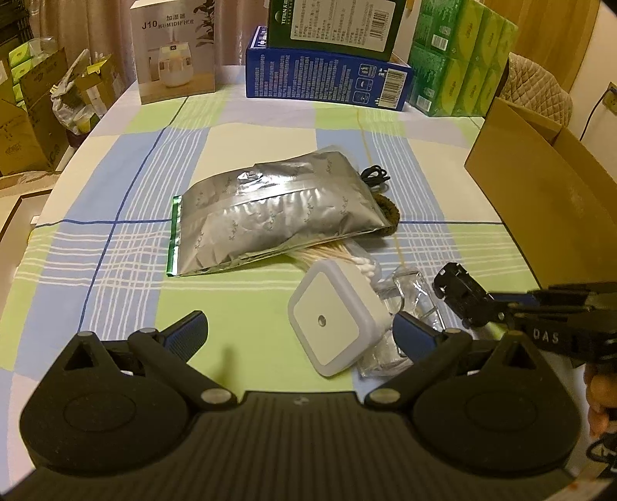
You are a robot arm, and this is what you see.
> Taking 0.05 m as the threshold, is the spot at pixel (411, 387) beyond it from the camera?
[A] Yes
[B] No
[A]
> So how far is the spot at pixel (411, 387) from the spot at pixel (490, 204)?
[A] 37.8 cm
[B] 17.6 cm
[A]
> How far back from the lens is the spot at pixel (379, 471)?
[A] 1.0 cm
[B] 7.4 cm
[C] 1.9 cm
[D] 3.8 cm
[D]
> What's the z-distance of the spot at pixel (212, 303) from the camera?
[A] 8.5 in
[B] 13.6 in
[A]
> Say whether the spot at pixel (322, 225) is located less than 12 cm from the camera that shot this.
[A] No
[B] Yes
[A]
